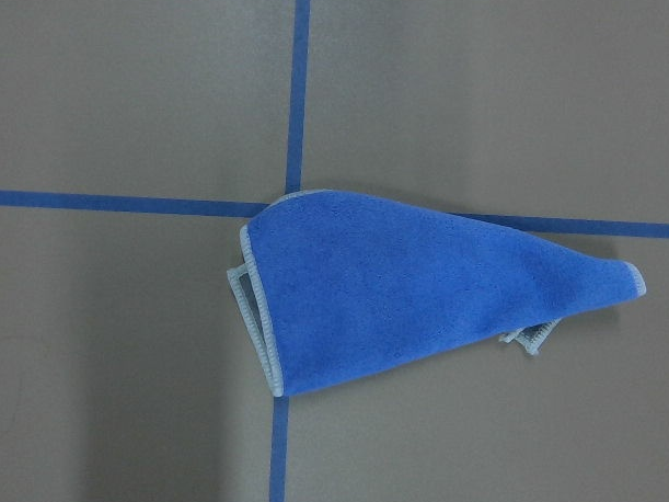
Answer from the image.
What's the camera's distance to the folded towel located at (419,301)?
33.4 cm.
does the surface at (460,444) sit further than 20 cm away from the lens
Return a boolean.
True
Guess how far the blue tape located at (299,93) is from the lens.
34.1 cm.
